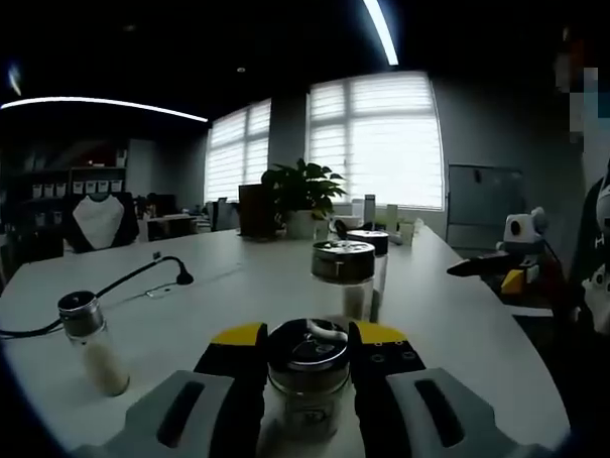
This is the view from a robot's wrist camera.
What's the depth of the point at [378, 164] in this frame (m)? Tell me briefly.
Estimated at 2.27 m.
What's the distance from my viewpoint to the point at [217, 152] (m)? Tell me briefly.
About 3.56 m.
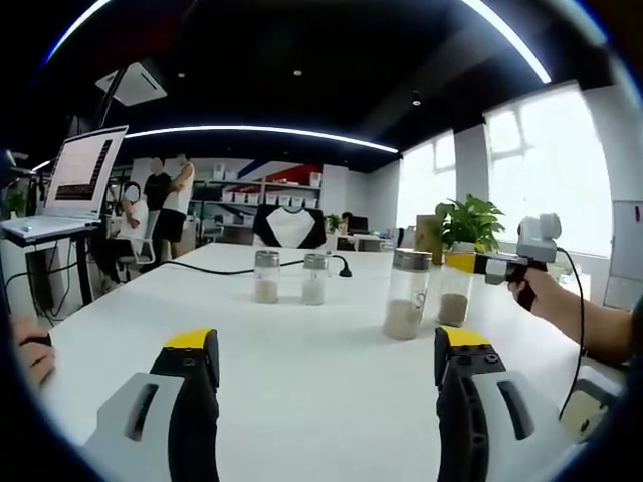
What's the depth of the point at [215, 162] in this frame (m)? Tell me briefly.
Estimated at 4.51 m.
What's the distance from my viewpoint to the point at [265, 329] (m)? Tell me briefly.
About 0.26 m.
